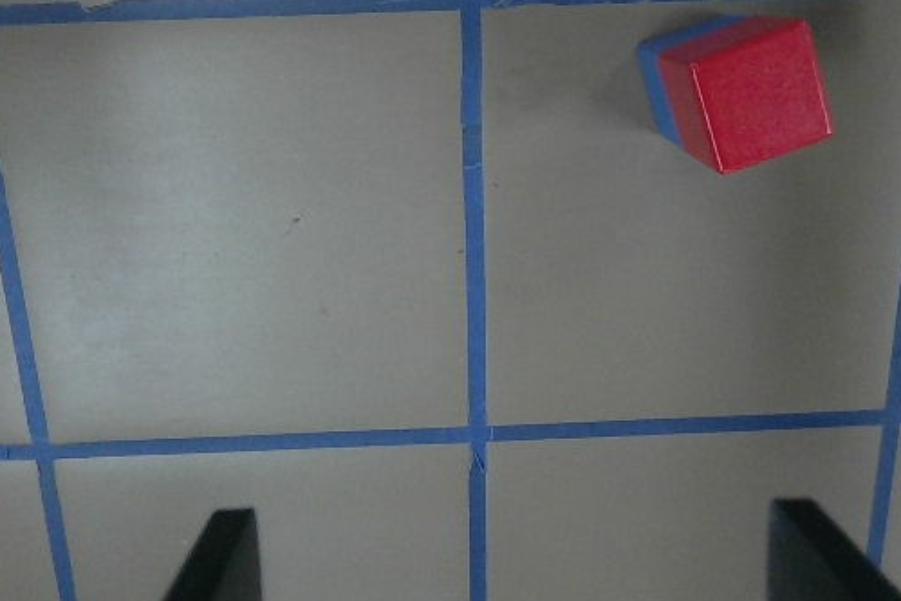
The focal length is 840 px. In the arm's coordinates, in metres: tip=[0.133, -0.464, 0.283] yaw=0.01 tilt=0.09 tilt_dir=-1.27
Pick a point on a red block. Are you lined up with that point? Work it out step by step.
Red block: at (744, 85)
Where the gripper would land: (454, 222)
Gap right in the picture ~ 0.114 m
Gap up in the picture ~ 0.072 m
Picture right, in the arm's axes = (cos(yaw), sin(yaw)) = (cos(0.01), sin(0.01)) = (1.000, 0.010)
Picture up, in the arm's axes = (-sin(yaw), cos(yaw)) = (-0.010, 1.000)
Move = gap right * picture right + gap up * picture up = 0.114 * (1.000, 0.010) + 0.072 * (-0.010, 1.000) = (0.113, 0.073) m
Goal = tip + move = (0.133, -0.464) + (0.113, 0.073) = (0.246, -0.391) m
Length of the move = sqrt(0.113**2 + 0.073**2) = 0.135 m
Lined up (within 0.02 m)? 0.135 >= 0.02, so no
